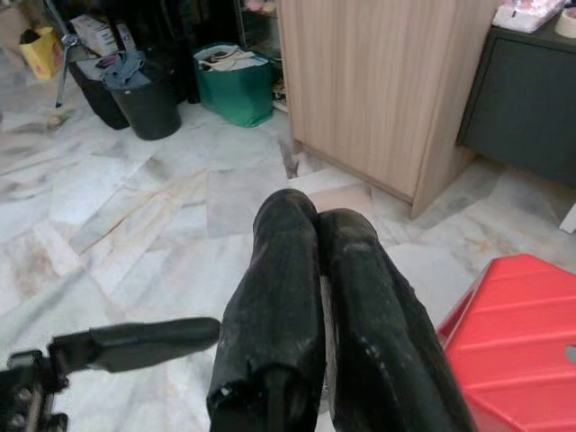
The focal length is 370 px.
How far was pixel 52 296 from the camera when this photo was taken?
116.7 centimetres

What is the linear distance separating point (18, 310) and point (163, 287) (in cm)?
46.2

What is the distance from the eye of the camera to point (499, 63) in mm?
910

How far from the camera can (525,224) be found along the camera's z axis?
1.168 meters

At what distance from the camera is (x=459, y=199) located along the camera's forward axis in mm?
1271

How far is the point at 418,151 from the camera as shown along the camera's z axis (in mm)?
1040

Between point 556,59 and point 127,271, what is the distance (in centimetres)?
132.3

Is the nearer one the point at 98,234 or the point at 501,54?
the point at 501,54

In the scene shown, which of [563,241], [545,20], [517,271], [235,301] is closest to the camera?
[235,301]

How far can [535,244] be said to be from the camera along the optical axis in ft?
3.649

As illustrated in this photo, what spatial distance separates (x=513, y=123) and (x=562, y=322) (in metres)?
0.656

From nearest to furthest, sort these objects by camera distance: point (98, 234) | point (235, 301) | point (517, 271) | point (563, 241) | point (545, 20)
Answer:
point (235, 301)
point (517, 271)
point (545, 20)
point (563, 241)
point (98, 234)

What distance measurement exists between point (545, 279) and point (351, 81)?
29.35 inches

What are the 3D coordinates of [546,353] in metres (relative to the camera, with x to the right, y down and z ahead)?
(0.338, 0.181, 0.467)

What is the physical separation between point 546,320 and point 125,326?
1.788 feet

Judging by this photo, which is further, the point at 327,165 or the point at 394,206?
the point at 327,165

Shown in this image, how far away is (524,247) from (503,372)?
80.3 cm

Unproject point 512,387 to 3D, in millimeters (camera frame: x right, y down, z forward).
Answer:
(278, 214, 443)

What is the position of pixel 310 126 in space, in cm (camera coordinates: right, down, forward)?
(9.3, -31.9, 133.7)

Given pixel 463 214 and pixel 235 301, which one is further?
pixel 463 214

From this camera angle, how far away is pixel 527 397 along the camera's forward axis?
435 millimetres

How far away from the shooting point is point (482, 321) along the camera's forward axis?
50.5cm

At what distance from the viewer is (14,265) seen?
1.277 metres
